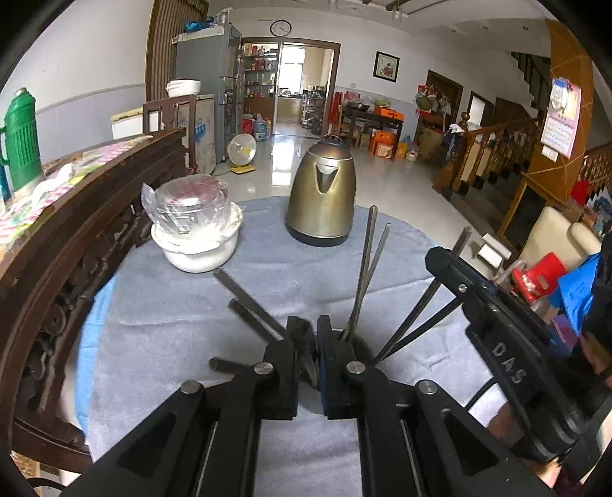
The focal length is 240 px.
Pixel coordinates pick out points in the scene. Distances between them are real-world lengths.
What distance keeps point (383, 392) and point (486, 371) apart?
16.52 inches

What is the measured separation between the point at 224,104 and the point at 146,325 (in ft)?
8.934

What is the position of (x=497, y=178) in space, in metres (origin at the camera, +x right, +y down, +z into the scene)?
(2.634, -1.152, 2.257)

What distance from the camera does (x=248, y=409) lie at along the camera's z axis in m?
0.062

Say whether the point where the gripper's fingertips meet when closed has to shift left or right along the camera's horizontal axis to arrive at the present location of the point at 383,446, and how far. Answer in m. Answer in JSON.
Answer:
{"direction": "right", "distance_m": 0.021}

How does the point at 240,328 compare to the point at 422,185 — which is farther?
the point at 422,185

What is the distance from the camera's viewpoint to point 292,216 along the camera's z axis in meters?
0.512

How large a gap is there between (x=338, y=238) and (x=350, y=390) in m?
0.458

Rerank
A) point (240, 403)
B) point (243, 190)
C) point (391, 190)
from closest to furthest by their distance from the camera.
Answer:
point (240, 403) < point (243, 190) < point (391, 190)

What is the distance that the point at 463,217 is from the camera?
7.429ft

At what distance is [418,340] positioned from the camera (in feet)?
1.171

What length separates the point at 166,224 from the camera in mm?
334

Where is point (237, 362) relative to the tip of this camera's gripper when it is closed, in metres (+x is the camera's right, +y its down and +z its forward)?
(-0.096, 0.107, 0.171)

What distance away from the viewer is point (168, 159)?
0.604m

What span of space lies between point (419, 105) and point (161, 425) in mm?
5168

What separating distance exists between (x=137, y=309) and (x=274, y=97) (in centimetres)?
444.2

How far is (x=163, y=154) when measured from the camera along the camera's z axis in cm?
56.4

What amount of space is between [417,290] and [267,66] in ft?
14.849

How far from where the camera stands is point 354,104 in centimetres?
323.2

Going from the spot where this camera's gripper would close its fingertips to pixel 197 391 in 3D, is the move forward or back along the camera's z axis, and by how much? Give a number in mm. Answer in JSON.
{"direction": "back", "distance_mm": 65}

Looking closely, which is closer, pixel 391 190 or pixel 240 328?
pixel 240 328

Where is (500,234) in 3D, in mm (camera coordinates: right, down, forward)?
(1852, -267, 1645)

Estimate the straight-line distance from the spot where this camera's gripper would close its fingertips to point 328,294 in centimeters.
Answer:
29.3

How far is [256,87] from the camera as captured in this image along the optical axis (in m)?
3.318

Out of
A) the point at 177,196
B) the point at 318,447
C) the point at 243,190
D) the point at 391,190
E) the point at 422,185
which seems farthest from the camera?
the point at 422,185

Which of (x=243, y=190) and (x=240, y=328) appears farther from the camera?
(x=243, y=190)

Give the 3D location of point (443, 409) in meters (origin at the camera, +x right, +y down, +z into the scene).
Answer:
(0.044, 0.046, 0.054)
